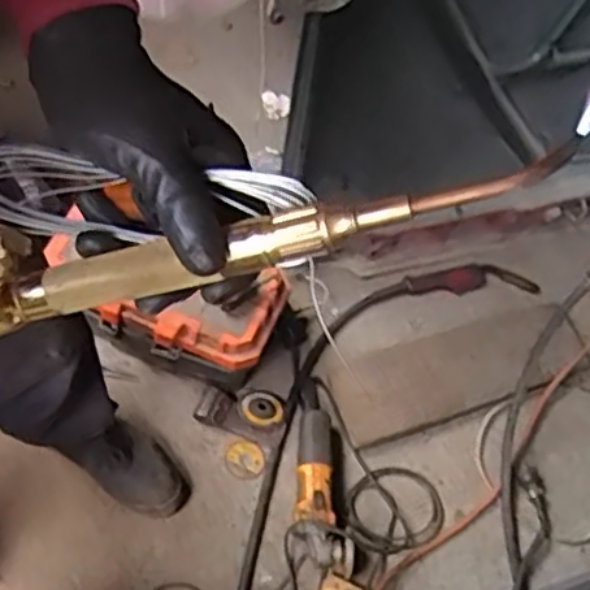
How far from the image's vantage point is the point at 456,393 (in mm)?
1473

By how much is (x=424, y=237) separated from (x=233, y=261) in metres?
1.233

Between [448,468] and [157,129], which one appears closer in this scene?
[157,129]

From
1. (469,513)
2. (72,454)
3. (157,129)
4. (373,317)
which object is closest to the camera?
(157,129)

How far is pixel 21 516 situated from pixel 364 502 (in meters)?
0.589

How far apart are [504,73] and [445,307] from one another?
1.459 ft

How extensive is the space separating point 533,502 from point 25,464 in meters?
0.891

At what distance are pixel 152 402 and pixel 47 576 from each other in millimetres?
351

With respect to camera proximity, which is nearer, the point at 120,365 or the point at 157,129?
the point at 157,129

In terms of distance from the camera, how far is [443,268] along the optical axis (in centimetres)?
163.6

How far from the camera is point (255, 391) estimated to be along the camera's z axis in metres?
1.407

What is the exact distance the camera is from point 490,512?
4.579 ft

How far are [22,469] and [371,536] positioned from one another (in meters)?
0.609

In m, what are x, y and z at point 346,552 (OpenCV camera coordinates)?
(0.085, 0.422, 1.264)

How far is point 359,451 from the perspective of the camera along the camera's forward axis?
1.400 m

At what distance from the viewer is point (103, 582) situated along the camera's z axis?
1229mm

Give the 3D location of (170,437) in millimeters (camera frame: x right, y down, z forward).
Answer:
(-220, 252, 1365)

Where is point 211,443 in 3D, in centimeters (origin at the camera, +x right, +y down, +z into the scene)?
(-14.9, 26.5, 137.6)

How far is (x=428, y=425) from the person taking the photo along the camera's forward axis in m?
1.431

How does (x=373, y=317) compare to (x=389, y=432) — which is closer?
(x=389, y=432)

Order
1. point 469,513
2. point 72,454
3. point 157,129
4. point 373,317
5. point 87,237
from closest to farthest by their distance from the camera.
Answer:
1. point 157,129
2. point 87,237
3. point 72,454
4. point 469,513
5. point 373,317

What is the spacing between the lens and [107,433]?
1.247 m

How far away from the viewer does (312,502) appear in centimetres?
127.9
